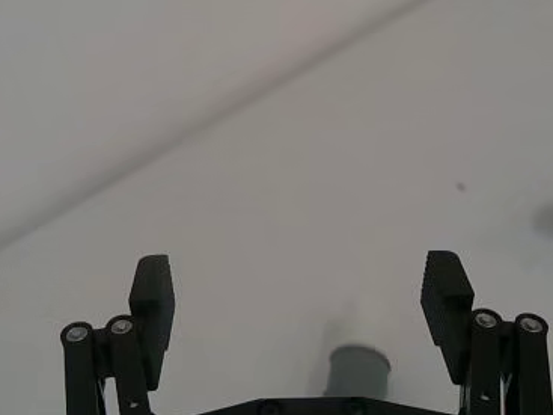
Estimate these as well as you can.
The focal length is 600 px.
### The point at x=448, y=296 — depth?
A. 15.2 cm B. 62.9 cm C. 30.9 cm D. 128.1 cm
A

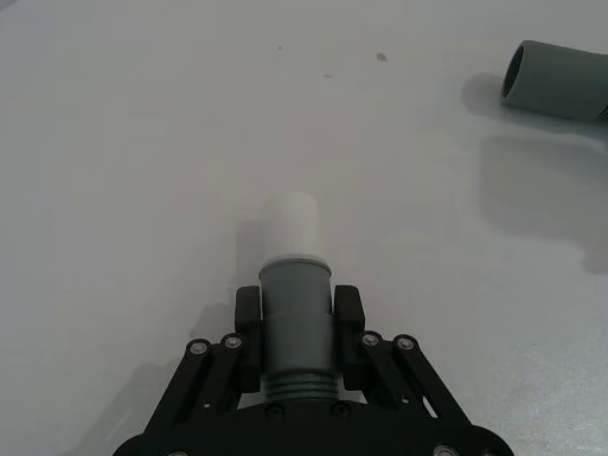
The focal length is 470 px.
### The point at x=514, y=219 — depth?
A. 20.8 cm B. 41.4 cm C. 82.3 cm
A

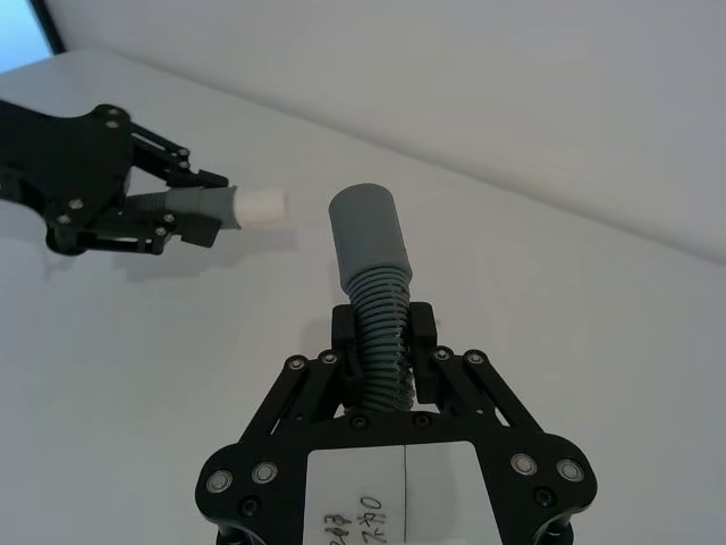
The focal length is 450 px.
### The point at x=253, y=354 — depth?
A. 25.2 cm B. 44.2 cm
A

